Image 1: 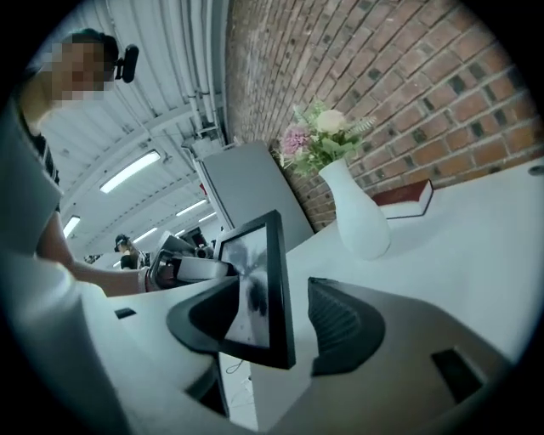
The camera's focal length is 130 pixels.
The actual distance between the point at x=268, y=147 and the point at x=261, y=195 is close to 49.7 centimetres.
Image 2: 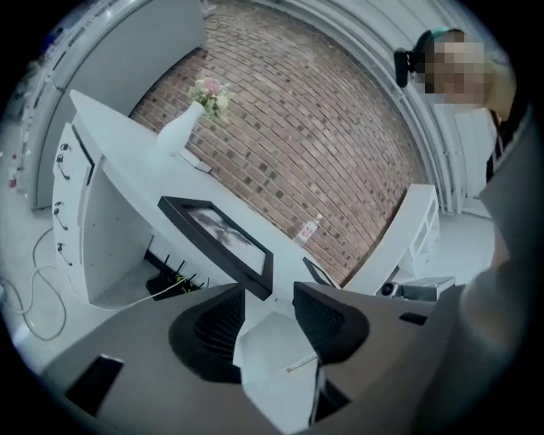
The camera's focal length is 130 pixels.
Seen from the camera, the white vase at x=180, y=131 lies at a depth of 33.3 centimetres.
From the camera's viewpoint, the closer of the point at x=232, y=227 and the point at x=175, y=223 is the point at x=175, y=223.
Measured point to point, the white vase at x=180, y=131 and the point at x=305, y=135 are 68.8 centimetres apart.
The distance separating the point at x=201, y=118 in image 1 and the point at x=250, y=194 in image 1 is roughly 165.2 centimetres.
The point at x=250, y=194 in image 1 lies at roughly 86.2 centimetres from the camera.
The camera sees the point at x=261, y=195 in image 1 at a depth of 88.0 centimetres.
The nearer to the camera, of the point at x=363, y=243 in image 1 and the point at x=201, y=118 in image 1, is the point at x=363, y=243 in image 1.
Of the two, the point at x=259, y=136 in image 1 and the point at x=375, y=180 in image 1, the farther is the point at x=259, y=136 in image 1.
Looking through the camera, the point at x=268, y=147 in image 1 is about 105.6 centimetres away.
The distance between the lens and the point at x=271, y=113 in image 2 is 66.2 centimetres.
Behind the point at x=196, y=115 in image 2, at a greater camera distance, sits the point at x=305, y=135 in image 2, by 38.2 centimetres.
